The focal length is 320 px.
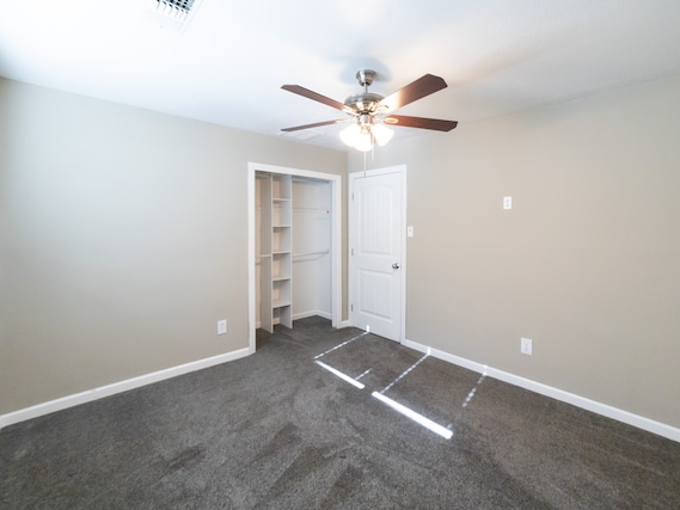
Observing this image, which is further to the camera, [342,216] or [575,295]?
[342,216]

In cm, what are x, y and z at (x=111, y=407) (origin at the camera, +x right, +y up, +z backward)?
(-173, -116, -244)

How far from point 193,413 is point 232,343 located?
993 millimetres

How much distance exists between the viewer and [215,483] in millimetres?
1734

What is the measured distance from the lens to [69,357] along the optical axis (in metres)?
2.45

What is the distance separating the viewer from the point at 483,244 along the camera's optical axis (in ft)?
9.73

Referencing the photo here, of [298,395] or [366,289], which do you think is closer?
[298,395]

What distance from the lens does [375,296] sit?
4.02 metres

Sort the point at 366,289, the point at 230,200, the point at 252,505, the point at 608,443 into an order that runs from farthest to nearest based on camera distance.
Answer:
the point at 366,289, the point at 230,200, the point at 608,443, the point at 252,505

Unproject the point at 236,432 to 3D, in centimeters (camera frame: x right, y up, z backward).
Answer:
(-69, -119, -215)

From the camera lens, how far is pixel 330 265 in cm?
467

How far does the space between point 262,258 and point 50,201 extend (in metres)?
2.17

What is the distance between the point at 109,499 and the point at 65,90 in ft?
8.78

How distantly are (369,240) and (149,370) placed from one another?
2.65 m

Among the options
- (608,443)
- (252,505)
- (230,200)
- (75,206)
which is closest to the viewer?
(252,505)

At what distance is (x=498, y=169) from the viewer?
2829mm

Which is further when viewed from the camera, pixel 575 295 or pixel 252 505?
pixel 575 295

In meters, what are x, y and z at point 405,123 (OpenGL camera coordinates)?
(0.41, 0.82, -1.98)

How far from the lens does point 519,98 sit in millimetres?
2416

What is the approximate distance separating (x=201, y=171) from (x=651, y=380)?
3893 mm

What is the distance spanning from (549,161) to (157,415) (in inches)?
141

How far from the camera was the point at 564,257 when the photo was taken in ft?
8.18

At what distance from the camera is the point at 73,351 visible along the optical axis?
247cm
